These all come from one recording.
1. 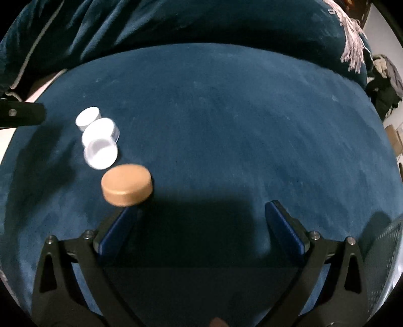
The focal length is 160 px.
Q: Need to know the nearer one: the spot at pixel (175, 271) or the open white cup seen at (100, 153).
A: spot at pixel (175, 271)
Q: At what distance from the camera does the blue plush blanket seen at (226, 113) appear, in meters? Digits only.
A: 0.16
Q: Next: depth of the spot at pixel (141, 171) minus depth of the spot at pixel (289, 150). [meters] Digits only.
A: -0.03
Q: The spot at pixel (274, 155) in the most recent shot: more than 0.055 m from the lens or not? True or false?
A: True.
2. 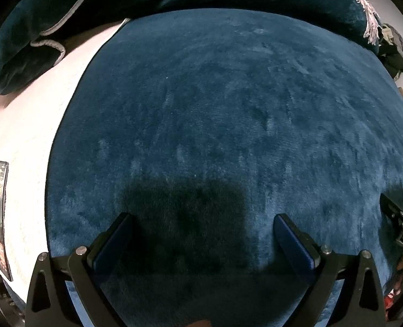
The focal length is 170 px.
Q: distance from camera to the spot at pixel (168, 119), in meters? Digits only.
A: 0.11
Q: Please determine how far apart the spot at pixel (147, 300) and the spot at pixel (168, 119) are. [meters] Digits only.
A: 0.12
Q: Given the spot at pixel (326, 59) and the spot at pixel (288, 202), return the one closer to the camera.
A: spot at pixel (288, 202)
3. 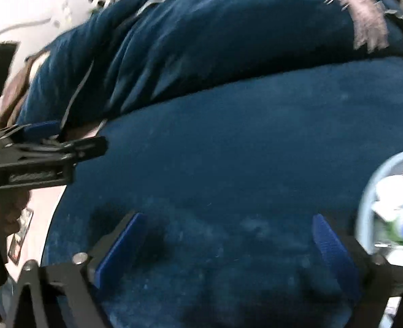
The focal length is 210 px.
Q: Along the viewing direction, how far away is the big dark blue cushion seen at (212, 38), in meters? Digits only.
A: 0.41
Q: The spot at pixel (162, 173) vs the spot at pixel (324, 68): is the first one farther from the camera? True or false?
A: False.
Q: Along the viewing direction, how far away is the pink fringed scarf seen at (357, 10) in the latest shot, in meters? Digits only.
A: 0.34
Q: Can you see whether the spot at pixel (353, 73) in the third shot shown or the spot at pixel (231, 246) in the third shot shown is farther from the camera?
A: spot at pixel (353, 73) in the third shot shown
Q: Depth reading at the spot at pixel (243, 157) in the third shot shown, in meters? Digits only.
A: 0.33
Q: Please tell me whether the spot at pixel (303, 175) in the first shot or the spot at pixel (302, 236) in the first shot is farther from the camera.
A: spot at pixel (303, 175) in the first shot
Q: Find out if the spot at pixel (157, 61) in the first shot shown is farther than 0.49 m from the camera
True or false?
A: False.
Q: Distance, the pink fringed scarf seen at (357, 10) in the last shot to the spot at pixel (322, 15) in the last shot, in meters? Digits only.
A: 0.14
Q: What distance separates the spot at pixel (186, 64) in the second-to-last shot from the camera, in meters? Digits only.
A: 0.14
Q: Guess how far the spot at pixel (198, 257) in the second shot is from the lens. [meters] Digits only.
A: 0.08
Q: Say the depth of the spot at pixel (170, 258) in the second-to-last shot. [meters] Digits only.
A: 0.08
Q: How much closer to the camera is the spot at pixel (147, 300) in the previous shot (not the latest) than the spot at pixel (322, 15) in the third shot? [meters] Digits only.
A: 0.30
